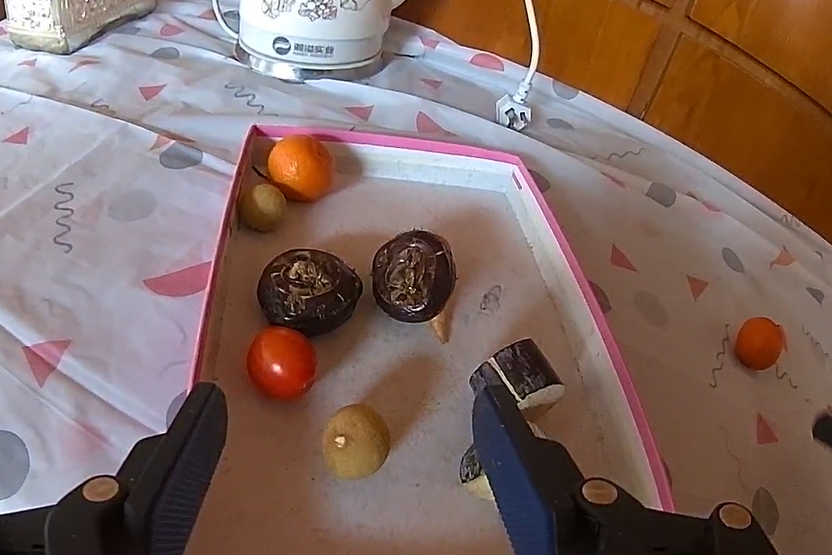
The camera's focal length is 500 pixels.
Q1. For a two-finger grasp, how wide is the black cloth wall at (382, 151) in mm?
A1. I can't see the black cloth wall here.

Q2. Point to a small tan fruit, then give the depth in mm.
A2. (261, 205), 260 millimetres

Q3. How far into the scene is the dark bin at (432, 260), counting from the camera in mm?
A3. There isn't a dark bin in this view.

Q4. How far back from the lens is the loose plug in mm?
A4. 418 millimetres

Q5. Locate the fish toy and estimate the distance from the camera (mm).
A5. I can't spot any fish toy.

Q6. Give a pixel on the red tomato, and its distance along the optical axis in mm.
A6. (281, 363), 186 millimetres

